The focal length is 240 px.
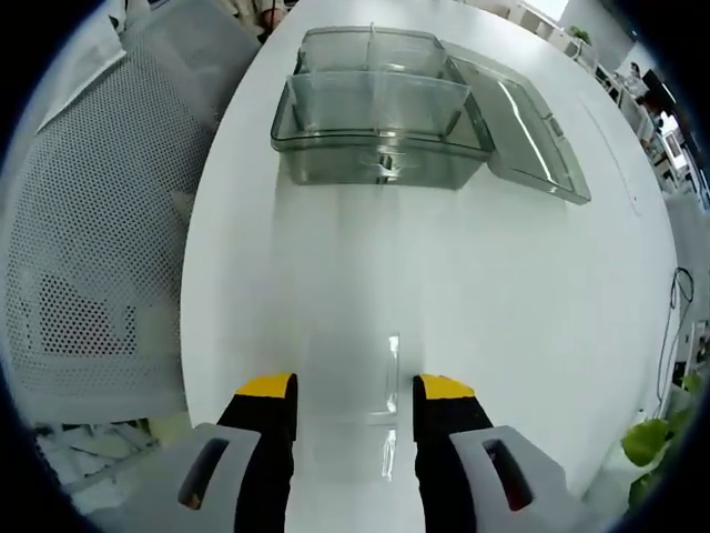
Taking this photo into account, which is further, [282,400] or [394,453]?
[394,453]

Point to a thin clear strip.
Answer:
[391,372]

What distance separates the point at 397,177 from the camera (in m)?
0.13

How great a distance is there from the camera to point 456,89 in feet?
0.32

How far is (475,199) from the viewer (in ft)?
0.45

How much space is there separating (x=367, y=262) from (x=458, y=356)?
76mm

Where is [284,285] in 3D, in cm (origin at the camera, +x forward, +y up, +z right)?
(12.7, -0.8, -4.0)

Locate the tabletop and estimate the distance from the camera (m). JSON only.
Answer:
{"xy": [334, 279], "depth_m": 0.128}

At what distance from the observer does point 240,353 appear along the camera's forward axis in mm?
119

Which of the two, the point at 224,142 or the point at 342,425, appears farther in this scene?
the point at 224,142

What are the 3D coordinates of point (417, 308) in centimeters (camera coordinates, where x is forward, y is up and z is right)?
(12.5, -2.0, 3.4)

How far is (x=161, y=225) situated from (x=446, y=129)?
0.716ft

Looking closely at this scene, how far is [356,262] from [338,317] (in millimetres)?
31

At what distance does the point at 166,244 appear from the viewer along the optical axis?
0.13 m

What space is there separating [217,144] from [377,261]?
6.27 inches

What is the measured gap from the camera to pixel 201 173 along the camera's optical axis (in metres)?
0.16

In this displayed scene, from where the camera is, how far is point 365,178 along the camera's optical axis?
129 millimetres

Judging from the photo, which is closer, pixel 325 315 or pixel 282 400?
pixel 282 400

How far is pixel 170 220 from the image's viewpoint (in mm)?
132

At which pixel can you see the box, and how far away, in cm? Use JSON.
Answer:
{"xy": [377, 111], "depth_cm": 12.9}
